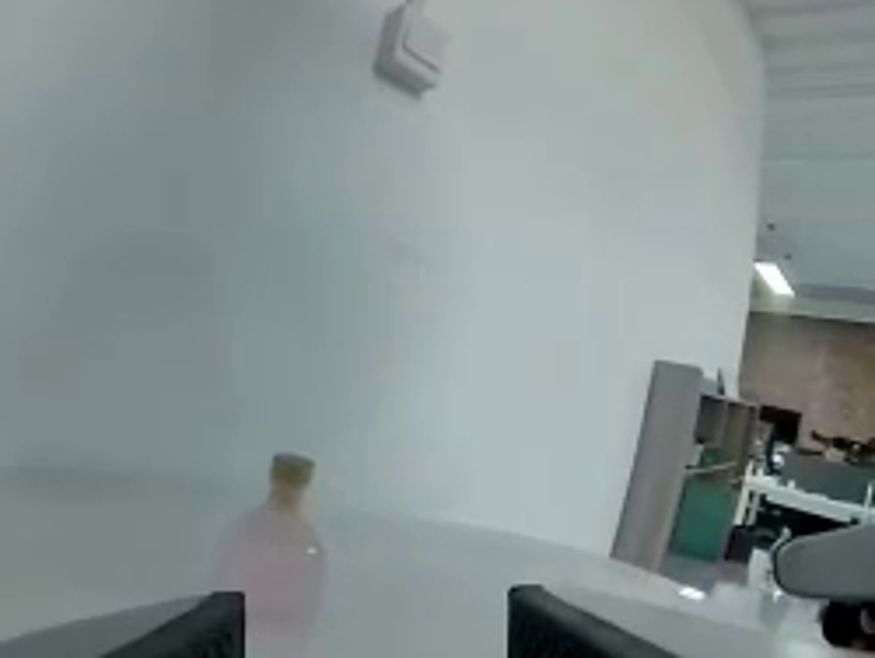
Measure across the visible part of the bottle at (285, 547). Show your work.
Real size ~ 6.5 cm
Endpoints: (225, 547), (320, 547)
Size in pixels = 320 - 225 = 95 px
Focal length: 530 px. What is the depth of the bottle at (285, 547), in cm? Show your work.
Distance from the camera = focal length * real size / size in pixels = 530 * 6.5 / 95 = 36.3 cm
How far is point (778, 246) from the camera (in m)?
3.856
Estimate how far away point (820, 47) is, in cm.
168.0
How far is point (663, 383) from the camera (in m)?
1.230
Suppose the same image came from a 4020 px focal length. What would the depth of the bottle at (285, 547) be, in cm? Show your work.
Distance from the camera = focal length * real size / size in pixels = 4020 * 6.5 / 95 = 275.1 cm
